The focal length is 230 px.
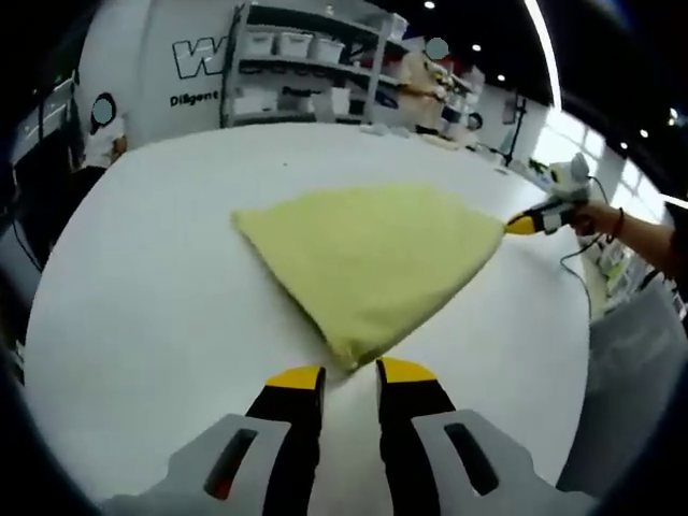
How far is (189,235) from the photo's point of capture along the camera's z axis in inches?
7.99

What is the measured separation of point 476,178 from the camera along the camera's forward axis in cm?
65.8

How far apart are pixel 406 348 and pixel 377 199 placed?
0.750ft

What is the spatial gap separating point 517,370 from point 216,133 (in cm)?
94.7

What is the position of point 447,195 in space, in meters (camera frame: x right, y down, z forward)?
(0.199, -0.125, 0.418)

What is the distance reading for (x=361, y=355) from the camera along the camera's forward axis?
0.462 feet

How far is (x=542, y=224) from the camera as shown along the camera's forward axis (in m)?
0.264

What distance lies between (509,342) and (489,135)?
6.130m

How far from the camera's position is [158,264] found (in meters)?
0.163

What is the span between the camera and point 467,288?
0.703ft

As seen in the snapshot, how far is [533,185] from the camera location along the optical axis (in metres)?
1.224

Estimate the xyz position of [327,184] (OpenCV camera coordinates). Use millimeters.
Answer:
(-34, -116, 351)

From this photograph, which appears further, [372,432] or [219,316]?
[219,316]

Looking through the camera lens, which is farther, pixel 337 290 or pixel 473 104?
pixel 473 104

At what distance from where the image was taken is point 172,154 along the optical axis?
0.429m

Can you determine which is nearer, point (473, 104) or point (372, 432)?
point (372, 432)

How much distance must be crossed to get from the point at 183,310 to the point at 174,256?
0.071 metres
